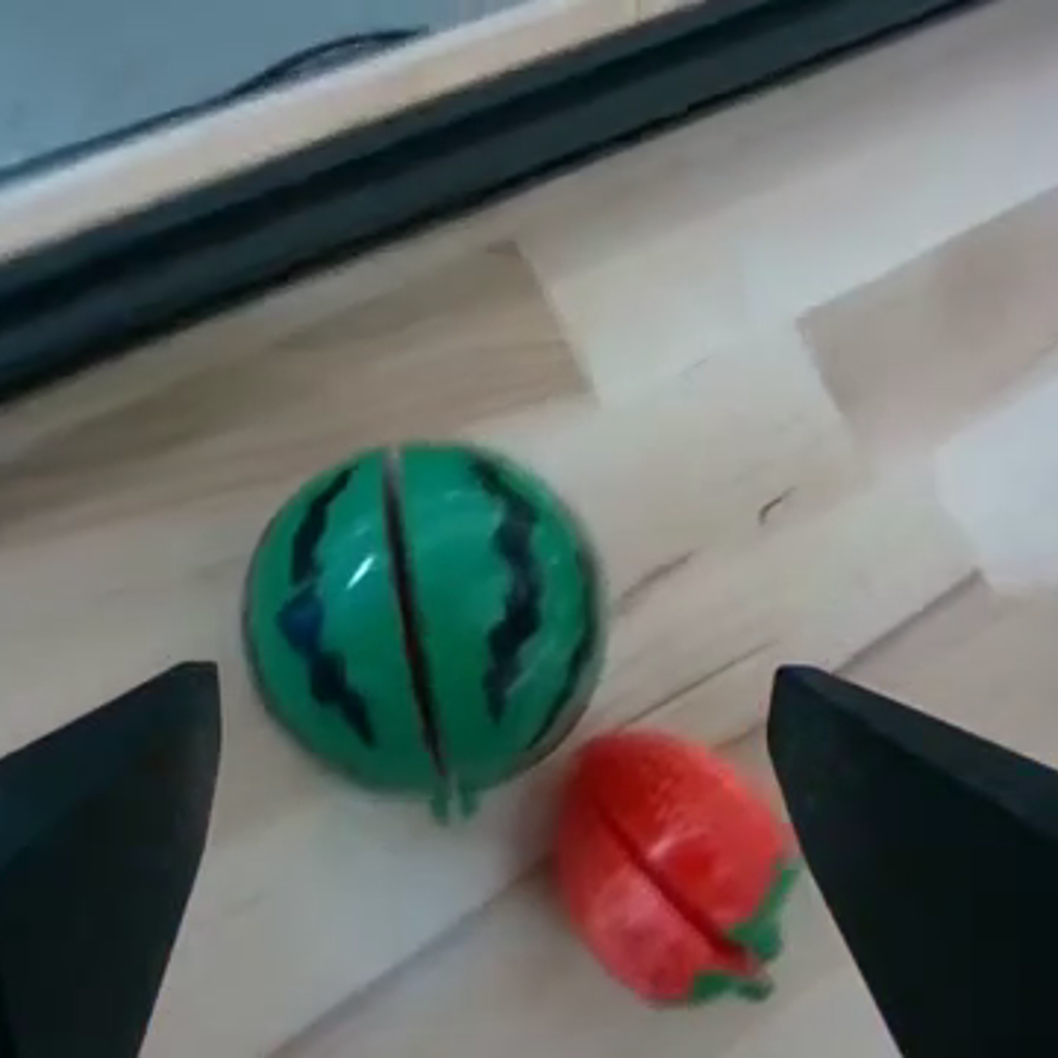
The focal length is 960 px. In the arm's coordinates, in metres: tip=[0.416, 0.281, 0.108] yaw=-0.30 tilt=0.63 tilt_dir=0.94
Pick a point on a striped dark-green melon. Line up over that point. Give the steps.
Striped dark-green melon: pixel (427, 615)
Going straight down, the gripper lands at: (431, 719)
Gap right in the image ≈ -0.002 m
Gap up in the image ≈ 0.015 m
Image right, in the arm's axes = (cos(yaw), sin(yaw)) = (cos(-0.30), sin(-0.30)) = (0.955, -0.296)
Image up, in the arm's axes = (-sin(yaw), cos(yaw)) = (0.296, 0.955)
Move = gap right × image right + gap up × image up = -0.002 × (0.955, -0.296) + 0.015 × (0.296, 0.955) = (0.003, 0.015) m
Goal = tip + move = (0.416, 0.281) + (0.003, 0.015) = (0.419, 0.296) m
Length of the move = √(0.003² + 0.015²) = 0.015 m
Lined up to begin with (within 0.02 m)? 0.015 < 0.02, so yes
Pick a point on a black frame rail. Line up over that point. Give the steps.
Black frame rail: pixel (201, 265)
Going straight down, the gripper lands at: (431, 719)
Gap right in the image ≈ -0.037 m
Gap up in the image ≈ 0.087 m
Image right, in the arm's axes = (cos(yaw), sin(yaw)) = (cos(-0.30), sin(-0.30)) = (0.955, -0.296)
Image up, in the arm's axes = (-sin(yaw), cos(yaw)) = (0.296, 0.955)
Move = gap right × image right + gap up × image up = -0.037 × (0.955, -0.296) + 0.087 × (0.296, 0.955) = (-0.010, 0.094) m
Goal = tip + move = (0.416, 0.281) + (-0.010, 0.094) = (0.406, 0.375) m
Length of the move = √((-0.010)² + 0.094²) = 0.095 m
Lined up to begin with (within 0.02 m)? 0.095 ≥ 0.02, so no
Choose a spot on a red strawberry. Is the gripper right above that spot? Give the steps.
Red strawberry: pixel (668, 862)
Going straight down, the gripper lands at: (431, 719)
Gap right in the image ≈ 0.047 m
Gap up in the image ≈ -0.023 m
Image right, in the arm's axes = (cos(yaw), sin(yaw)) = (cos(-0.30), sin(-0.30)) = (0.955, -0.296)
Image up, in the arm's axes = (-sin(yaw), cos(yaw)) = (0.296, 0.955)
Move = gap right × image right + gap up × image up = 0.047 × (0.955, -0.296) + (-0.023) × (0.296, 0.955) = (0.038, -0.036) m
Goal = tip + move = (0.416, 0.281) + (0.038, -0.036) = (0.454, 0.245) m
Length of the move = √(0.038² + (-0.036)²) = 0.052 m
Lined up (within 0.02 m)? 0.052 ≥ 0.02, so no
